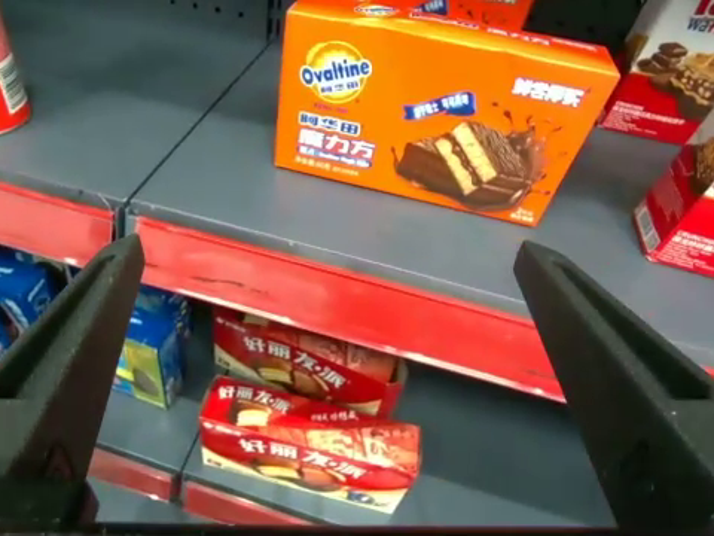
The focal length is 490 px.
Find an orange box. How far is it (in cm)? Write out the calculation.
Location: (442, 104)
Edges: (282, 79), (584, 139)
Apparent size = sqrt((584 - 282)^2 + (139 - 79)^2) = 308 px
Actual size ≈ 17.7 cm
Distance from the camera = focal length * actual size / apparent size = 490 * 17.7 / 308 = 28.2 cm
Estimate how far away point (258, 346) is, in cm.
63.0
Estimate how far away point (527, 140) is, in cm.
28.6
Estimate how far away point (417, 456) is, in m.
0.533
